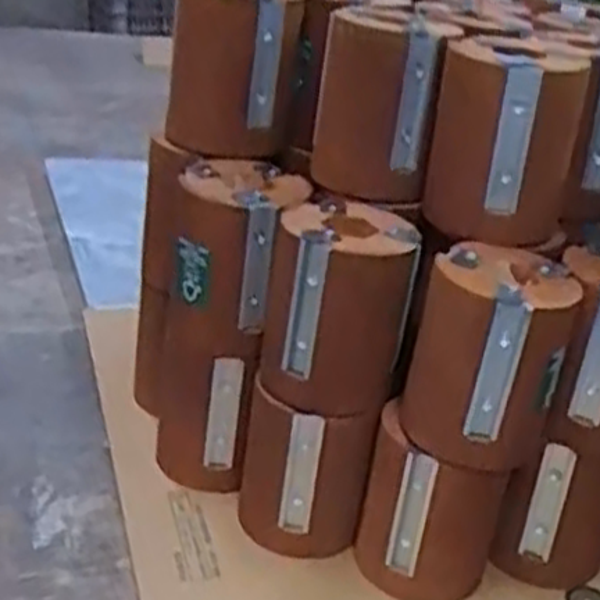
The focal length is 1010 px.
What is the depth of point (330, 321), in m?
0.546
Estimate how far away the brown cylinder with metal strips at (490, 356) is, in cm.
55.3
